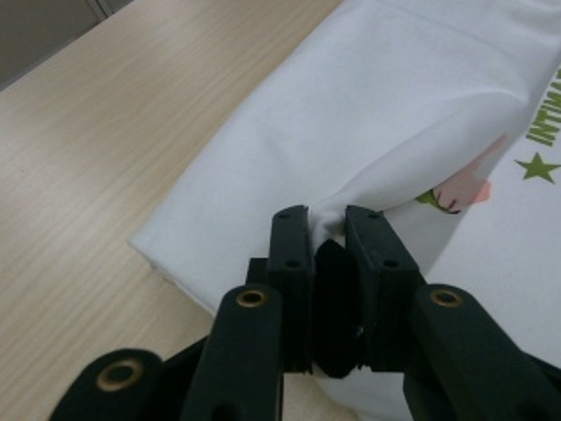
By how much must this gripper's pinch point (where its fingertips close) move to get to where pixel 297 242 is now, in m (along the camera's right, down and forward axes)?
(-0.010, 0.000, -0.024)

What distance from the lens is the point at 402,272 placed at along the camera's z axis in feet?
0.244

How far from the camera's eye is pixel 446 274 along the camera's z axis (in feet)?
0.464

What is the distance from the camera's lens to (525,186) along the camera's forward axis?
0.510 feet

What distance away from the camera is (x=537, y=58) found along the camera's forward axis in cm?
18.3

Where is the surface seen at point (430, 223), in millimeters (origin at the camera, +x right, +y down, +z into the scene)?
(62, 5, 155)

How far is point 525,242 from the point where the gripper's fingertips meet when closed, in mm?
85

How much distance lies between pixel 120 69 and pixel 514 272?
32.7cm

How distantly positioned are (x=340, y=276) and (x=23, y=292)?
18.7 centimetres

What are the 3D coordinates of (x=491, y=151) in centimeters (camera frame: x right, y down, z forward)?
(9.3, -2.6, 16.4)

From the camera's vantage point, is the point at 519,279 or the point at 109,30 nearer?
the point at 519,279

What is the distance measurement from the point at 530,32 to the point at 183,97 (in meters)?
0.216

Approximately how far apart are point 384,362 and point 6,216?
0.260m

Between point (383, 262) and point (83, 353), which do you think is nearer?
point (383, 262)

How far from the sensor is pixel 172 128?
254mm

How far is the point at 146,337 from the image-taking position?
0.166 m

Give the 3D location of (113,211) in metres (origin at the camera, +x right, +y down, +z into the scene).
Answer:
(-0.096, 0.001, 0.221)

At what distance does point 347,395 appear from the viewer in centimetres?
10.6

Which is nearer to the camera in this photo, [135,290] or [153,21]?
[135,290]

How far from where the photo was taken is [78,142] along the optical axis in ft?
0.906

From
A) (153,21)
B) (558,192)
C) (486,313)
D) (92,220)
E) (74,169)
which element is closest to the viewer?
(486,313)

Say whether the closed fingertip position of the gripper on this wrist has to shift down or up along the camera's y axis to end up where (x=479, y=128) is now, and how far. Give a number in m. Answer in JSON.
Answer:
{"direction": "up", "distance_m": 0.042}

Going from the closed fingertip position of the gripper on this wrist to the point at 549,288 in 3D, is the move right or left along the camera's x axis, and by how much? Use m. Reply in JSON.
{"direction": "right", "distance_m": 0.081}

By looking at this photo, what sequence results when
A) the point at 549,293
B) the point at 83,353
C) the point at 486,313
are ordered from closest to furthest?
the point at 486,313, the point at 549,293, the point at 83,353

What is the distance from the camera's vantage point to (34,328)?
18.6cm

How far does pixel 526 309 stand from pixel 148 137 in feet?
0.755
